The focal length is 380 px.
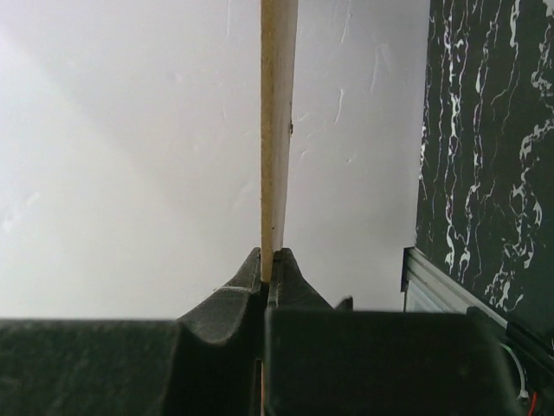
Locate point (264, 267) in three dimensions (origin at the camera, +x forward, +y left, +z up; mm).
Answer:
(117, 4, -18)

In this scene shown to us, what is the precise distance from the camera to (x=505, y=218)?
44.5 cm

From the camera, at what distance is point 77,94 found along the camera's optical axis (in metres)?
0.603

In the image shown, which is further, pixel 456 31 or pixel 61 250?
pixel 61 250

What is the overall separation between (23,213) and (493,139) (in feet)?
2.397

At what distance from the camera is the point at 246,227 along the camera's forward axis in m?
0.676

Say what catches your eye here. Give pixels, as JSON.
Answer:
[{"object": "thin board", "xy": [277, 130]}]

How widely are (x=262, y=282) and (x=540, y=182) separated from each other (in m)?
0.404

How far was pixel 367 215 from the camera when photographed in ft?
2.268

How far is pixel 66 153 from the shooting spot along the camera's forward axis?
62.4cm

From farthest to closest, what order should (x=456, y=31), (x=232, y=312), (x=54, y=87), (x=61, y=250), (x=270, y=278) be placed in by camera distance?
(x=61, y=250) > (x=54, y=87) > (x=456, y=31) > (x=270, y=278) > (x=232, y=312)

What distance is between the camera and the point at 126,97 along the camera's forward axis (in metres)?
0.610

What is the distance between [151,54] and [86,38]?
0.098 m

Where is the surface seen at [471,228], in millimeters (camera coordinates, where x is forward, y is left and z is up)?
(517, -274, -29)

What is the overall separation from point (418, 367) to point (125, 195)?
2.212 ft

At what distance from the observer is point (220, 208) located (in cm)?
66.4

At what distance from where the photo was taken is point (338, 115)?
644 millimetres

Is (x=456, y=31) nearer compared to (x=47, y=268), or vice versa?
(x=456, y=31)
